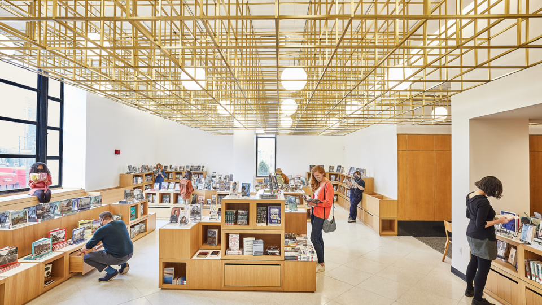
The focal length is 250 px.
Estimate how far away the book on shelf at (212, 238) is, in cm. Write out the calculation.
Edges: (212, 229), (212, 245)
Physical span: about 29.3 cm
Apparent span = 245 - 229 = 16 px
Depth = focal length * physical span / apparent span = 250 * 29.3 / 16 = 457.8 cm
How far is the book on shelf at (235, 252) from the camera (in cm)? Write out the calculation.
Edges: (225, 251), (242, 251)
Physical span: about 27.4 cm
Apparent span = 242 - 225 = 17 px
Depth = focal length * physical span / apparent span = 250 * 27.4 / 17 = 402.9 cm
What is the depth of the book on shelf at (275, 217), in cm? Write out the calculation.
Edges: (274, 206), (273, 225)
Physical span: about 31.4 cm
Apparent span = sqrt((274 - 273)^2 + (225 - 206)^2) = 19 px
Depth = focal length * physical span / apparent span = 250 * 31.4 / 19 = 413.2 cm
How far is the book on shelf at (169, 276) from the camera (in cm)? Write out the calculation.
Edges: (168, 267), (168, 283)
Physical span: about 26.7 cm
Apparent span = 283 - 267 = 16 px
Depth = focal length * physical span / apparent span = 250 * 26.7 / 16 = 417.2 cm
